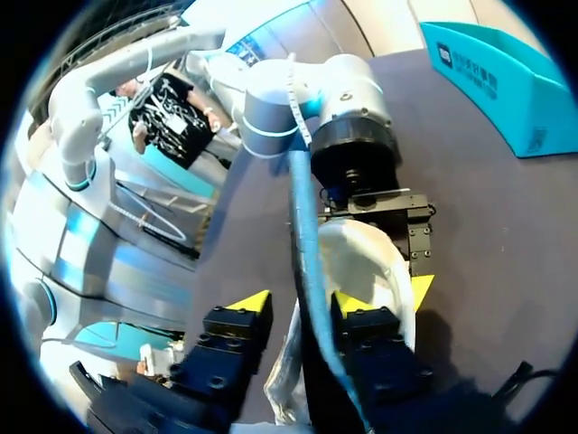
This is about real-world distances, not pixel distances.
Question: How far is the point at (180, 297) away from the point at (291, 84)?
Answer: Looks like 71.7 centimetres.

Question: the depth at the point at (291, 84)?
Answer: The depth is 19.3 centimetres.

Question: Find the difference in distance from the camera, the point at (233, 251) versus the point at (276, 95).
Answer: by 13.5 centimetres

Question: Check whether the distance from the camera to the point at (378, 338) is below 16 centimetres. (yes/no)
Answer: Yes

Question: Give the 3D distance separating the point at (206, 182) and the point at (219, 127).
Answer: Close to 40.4 centimetres.

